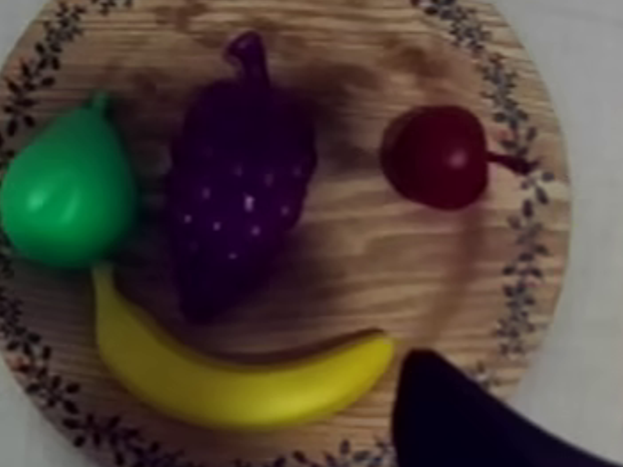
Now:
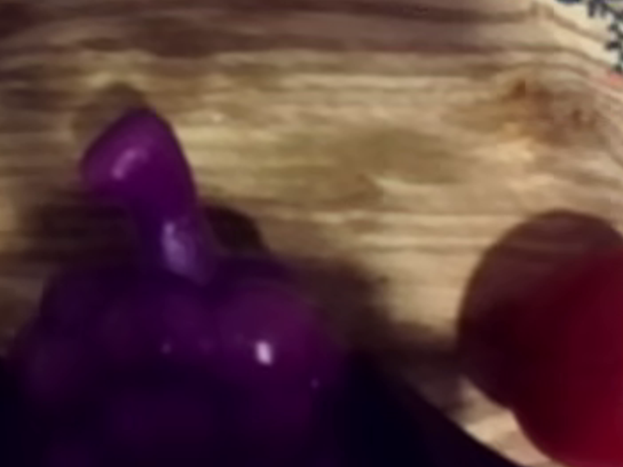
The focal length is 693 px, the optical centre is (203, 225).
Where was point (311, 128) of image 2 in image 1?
[316, 63]
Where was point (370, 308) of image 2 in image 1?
[339, 139]
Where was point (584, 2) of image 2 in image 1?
[439, 14]
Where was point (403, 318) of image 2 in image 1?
[355, 146]
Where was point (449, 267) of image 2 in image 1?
[375, 125]
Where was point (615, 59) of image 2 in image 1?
[454, 38]
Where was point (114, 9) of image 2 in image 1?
[241, 10]
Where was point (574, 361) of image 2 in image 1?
[413, 138]
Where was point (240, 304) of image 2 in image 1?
[278, 92]
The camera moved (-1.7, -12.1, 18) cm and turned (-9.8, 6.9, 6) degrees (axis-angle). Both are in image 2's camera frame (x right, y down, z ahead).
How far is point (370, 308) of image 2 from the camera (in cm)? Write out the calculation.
Same point in image 1: (339, 139)
Lens distortion: small
With the camera's turn undone = (339, 139) rotated by (9.8, -6.9, -6) degrees = (241, 7)
Shift in y = 7 - 308 = -301 px
Pixels from centre = 7 - 225 = -218 px
Depth = (focal length * move down - pixels from centre * move ahead) / shift = (693 * (-12.1) - (-218) * 18) / (-301) = (-8385.3 - (-3924)) / (-301) = -4461.3 / (-301) = 14.8 cm
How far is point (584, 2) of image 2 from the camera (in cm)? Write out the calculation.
Same point in image 1: (439, 14)
Lens distortion: too large to triangulate
Depth: about 12.7 cm
